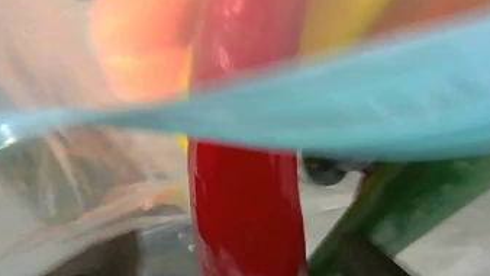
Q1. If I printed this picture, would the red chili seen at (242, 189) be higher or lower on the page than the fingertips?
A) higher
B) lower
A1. A

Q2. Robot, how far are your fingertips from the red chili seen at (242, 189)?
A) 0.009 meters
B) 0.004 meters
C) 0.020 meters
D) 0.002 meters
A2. C

